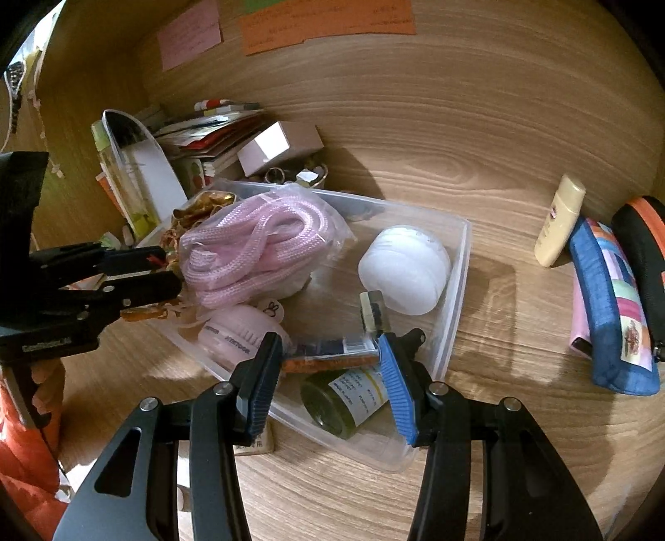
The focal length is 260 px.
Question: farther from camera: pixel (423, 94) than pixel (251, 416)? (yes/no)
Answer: yes

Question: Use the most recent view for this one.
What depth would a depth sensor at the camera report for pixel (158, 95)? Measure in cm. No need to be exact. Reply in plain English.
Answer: Pixel (158, 95) appears at a camera distance of 30 centimetres.

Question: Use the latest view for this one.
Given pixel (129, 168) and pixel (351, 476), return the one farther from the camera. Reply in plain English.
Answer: When pixel (129, 168) and pixel (351, 476) are compared by camera distance, the farther is pixel (129, 168).

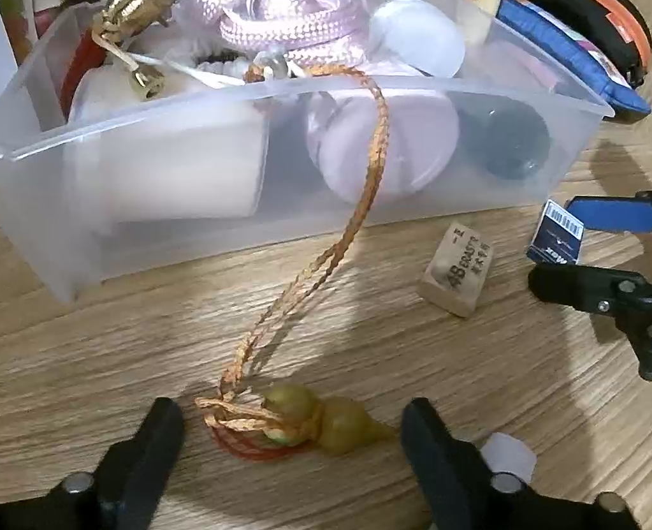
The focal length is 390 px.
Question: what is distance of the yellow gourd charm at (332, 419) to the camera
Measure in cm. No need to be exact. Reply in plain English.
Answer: The distance from the camera to the yellow gourd charm at (332, 419) is 11 centimetres.

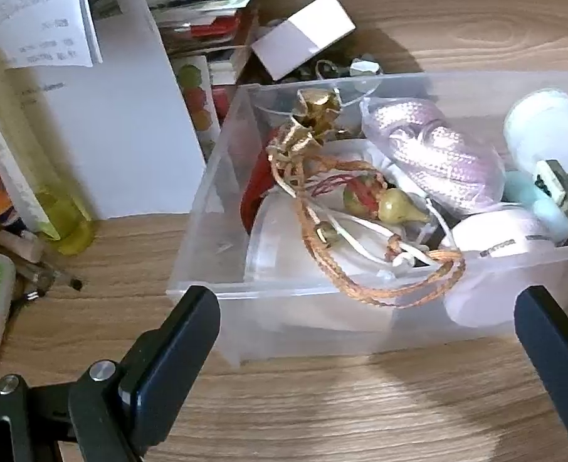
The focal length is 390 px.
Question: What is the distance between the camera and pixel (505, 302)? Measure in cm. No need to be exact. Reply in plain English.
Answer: Pixel (505, 302) sits 15 centimetres from the camera.

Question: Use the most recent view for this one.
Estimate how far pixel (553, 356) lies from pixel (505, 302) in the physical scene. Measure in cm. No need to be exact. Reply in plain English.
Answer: The distance from pixel (505, 302) to pixel (553, 356) is 8 centimetres.

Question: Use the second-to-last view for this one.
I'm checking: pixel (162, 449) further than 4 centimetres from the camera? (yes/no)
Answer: yes

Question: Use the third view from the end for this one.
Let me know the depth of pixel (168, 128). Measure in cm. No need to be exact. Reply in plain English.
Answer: Measured from the camera, pixel (168, 128) is 25 centimetres away.

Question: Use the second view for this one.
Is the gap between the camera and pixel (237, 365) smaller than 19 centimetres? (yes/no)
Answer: yes

